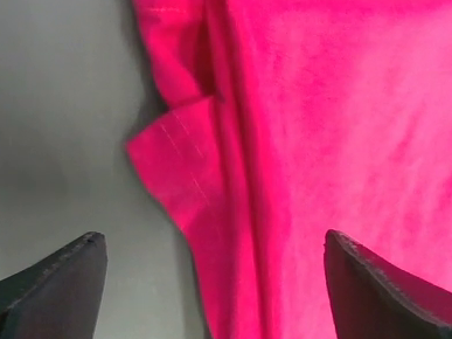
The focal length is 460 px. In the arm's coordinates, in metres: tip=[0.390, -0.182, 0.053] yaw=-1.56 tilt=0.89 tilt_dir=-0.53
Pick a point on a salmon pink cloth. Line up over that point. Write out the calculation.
Salmon pink cloth: at (369, 108)
Where the gripper would land: (170, 224)
Error right in the image ≈ 0.081 m
Error up in the image ≈ 0.044 m
Image right, in the arm's axes = (cos(yaw), sin(yaw)) = (cos(-1.56), sin(-1.56)) = (0.011, -1.000)
Image up, in the arm's axes = (-sin(yaw), cos(yaw)) = (1.000, 0.011)
Move = error right * image right + error up * image up = 0.081 * (0.011, -1.000) + 0.044 * (1.000, 0.011) = (0.045, -0.081) m
Goal = tip + move = (0.390, -0.182) + (0.045, -0.081) = (0.435, -0.263) m
Distance to move = sqrt(0.045^2 + (-0.081)^2) = 0.093 m
Lined up to begin with (within 0.02 m)? 0.093 >= 0.02, so no
